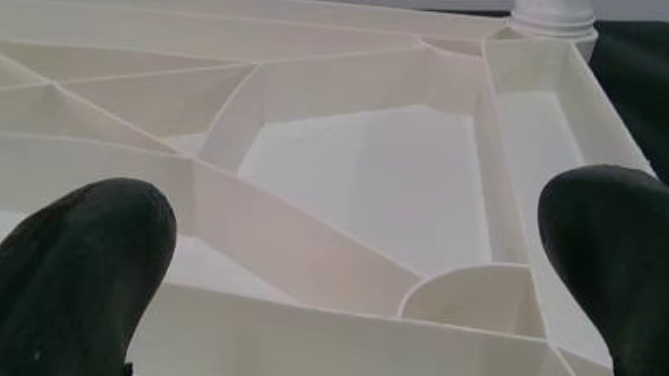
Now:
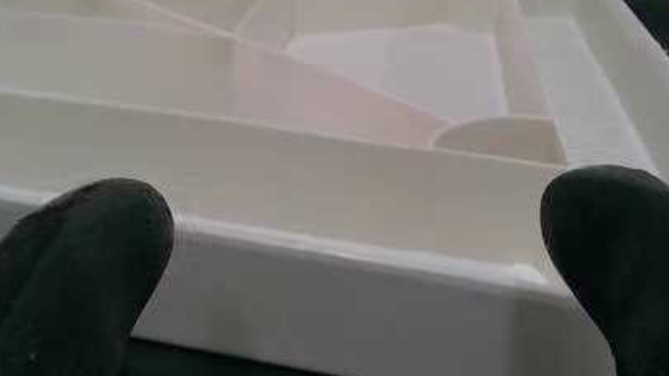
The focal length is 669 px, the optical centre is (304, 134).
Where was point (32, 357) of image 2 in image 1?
on the gripper
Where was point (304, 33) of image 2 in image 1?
[276, 123]
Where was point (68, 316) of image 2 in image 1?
on the gripper
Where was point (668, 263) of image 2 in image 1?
on the gripper
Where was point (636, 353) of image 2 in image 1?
on the gripper
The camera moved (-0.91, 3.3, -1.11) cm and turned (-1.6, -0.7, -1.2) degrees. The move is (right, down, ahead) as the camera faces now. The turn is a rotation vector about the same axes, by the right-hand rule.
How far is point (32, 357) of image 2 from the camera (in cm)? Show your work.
Same point in image 1: it moves with the camera, so can't triangulate
Depth: about 6.2 cm
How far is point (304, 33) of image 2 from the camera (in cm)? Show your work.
Same point in image 1: (276, 123)
Lens distortion: small
Corrected for the turn = (276, 123) rotated by (1.6, 0.7, 1.2) degrees = (285, 104)
Shift in y = 104 - 33 = 71 px
Pixels from centre = 104 - 134 = -30 px
Depth = (focal length * move down - pixels from centre * move ahead) / shift = (669 * 3.3 - (-30) * (-1.11)) / 71 = (2207.7 - 33.3) / 71 = 2174.4 / 71 = 30.6 cm
